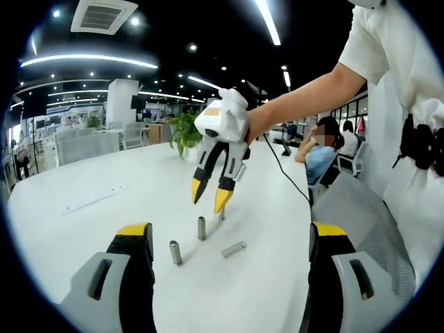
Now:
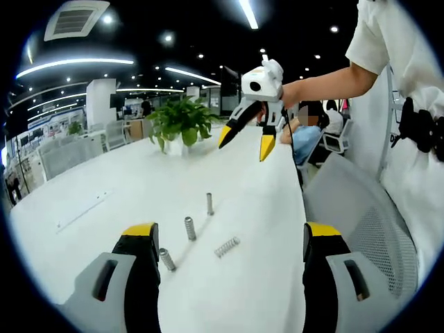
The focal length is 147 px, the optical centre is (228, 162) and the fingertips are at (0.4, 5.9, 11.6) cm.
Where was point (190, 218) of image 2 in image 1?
[203, 218]
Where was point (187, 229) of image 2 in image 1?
[199, 229]
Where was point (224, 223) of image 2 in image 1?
[234, 228]
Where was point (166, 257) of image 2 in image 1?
[175, 249]
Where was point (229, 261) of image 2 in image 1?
[235, 262]
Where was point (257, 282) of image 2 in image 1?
[259, 284]
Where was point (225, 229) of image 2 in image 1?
[234, 234]
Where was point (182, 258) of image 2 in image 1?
[189, 255]
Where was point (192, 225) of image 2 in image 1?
[204, 225]
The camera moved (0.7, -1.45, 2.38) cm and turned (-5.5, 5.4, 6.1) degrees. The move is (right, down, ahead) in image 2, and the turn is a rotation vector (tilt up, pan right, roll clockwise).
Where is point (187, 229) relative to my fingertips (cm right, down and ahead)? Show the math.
Match in image 1: (199, 229)
Lens distortion: too large to triangulate
Depth ≈ 24.9 cm
Right of the camera ≈ -7.6 cm
Down from the camera ≈ 12.8 cm
From the fingertips = (right, down, depth) − fingertips = (-7.6, 12.8, 24.9) − (0.4, 5.9, 11.6) = (-8.0, 6.9, 13.3) cm
Between the fingers? no
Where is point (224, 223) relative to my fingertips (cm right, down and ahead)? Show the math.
Match in image 1: (234, 228)
Lens distortion: too large to triangulate
Depth ≈ 31.3 cm
Right of the camera ≈ -0.8 cm
Down from the camera ≈ 13.8 cm
From the fingertips = (right, down, depth) − fingertips = (-0.8, 13.8, 31.3) − (0.4, 5.9, 11.6) = (-1.2, 7.9, 19.7) cm
Between the fingers? no
